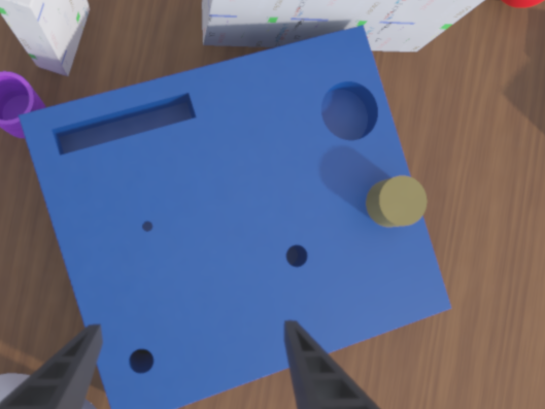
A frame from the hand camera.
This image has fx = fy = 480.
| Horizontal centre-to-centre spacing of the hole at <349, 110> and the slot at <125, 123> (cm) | 13.7 |
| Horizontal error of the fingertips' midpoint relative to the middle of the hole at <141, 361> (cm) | 4.3 |
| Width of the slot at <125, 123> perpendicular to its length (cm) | 1.6 |
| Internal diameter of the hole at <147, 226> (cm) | 0.6 |
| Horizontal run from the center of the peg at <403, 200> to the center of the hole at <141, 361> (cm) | 17.7 |
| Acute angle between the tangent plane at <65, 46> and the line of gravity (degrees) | 0 |
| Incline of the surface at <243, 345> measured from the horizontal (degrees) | 0 |
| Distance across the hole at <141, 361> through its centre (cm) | 1.4 |
